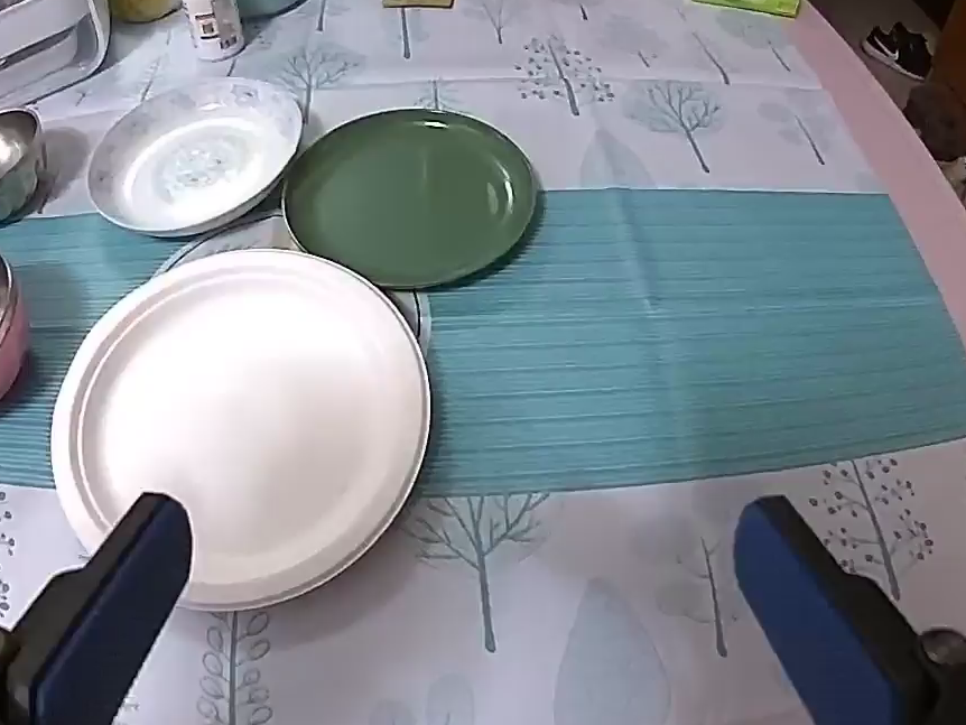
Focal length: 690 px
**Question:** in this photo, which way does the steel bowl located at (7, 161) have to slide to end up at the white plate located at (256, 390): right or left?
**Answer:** right

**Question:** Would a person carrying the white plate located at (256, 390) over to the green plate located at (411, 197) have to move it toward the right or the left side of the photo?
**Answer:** right

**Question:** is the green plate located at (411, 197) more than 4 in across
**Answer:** yep

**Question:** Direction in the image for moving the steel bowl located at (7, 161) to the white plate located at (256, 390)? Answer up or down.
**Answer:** down

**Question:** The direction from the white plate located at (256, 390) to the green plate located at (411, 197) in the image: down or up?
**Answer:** up

